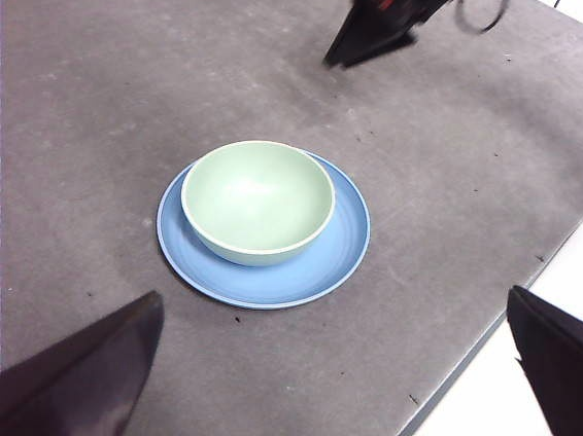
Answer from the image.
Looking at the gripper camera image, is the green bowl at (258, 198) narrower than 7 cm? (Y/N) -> N
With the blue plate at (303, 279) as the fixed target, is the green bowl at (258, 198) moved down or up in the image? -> down
